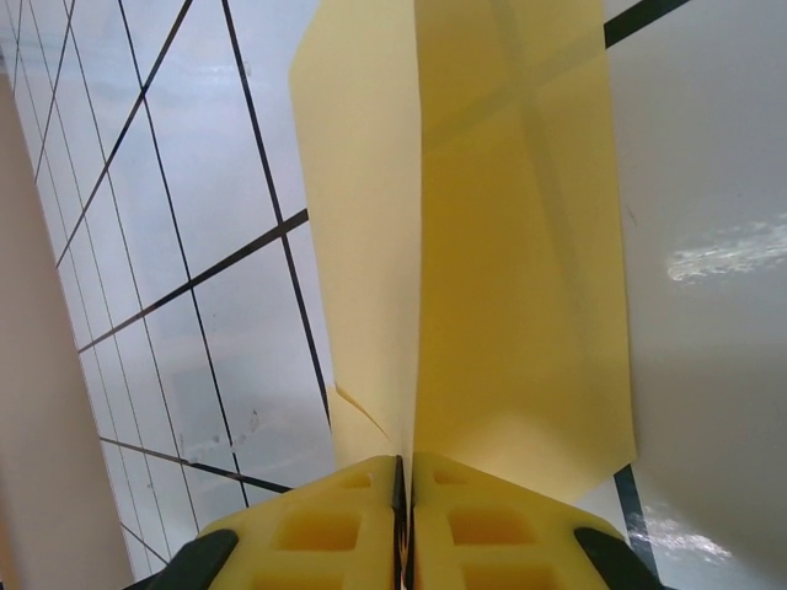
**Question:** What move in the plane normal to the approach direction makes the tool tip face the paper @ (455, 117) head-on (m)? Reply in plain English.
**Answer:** You point straight at the paper @ (455, 117) after moving 0.011m right and 0.061m up.

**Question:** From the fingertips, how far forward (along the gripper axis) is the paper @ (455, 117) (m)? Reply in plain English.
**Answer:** Measured along the approach axis, the fingertips are short of the paper @ (455, 117) by 0.042m.

